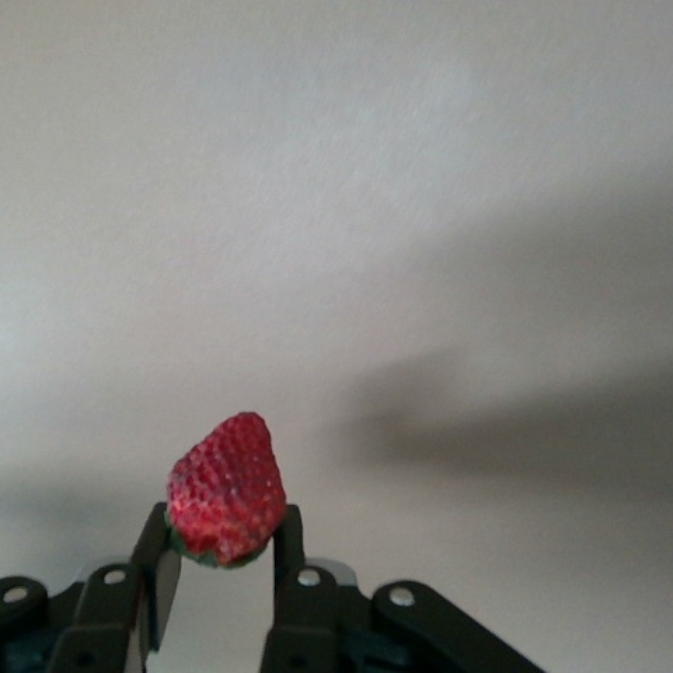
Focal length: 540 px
Width across the strawberry at (225, 487), please.
0.030 m
Let me know the depth of the strawberry at (225, 487).
0.136 m
